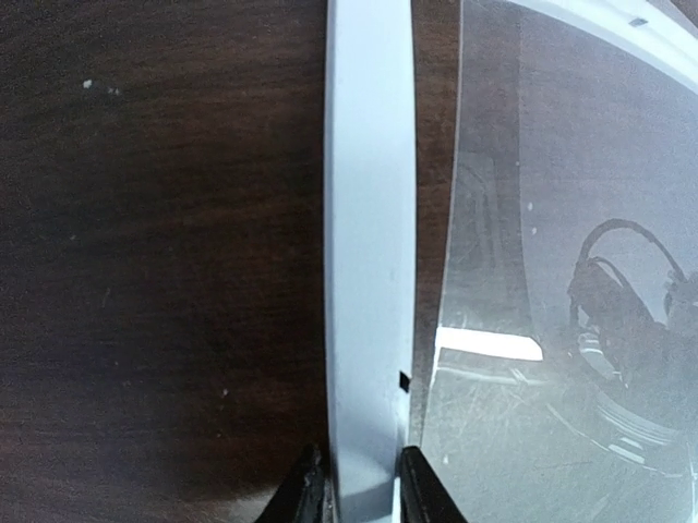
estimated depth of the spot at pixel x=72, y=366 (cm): 7.8
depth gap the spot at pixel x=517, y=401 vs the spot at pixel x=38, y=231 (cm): 3.6
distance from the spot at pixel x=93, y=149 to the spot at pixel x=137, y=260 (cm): 3.2
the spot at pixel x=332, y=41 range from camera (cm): 8.2
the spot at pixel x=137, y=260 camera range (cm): 8.0
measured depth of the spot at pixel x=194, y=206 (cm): 8.1
